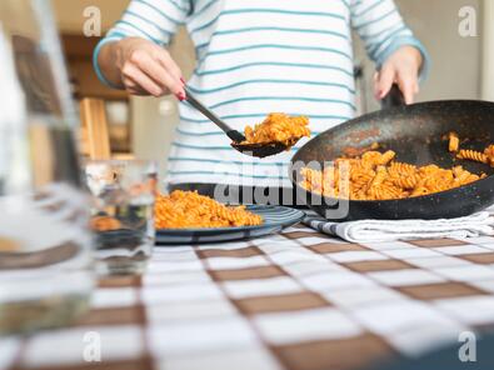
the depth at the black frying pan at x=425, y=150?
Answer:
I'd say 1.106 m.
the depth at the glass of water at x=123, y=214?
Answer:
I'd say 0.739 m.
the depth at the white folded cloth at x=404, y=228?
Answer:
I'd say 0.885 m.
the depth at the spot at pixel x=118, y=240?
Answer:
I'd say 0.737 m.
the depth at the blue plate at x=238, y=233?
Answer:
I'd say 0.853 m.
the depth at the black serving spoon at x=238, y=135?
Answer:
I'd say 1.117 m.
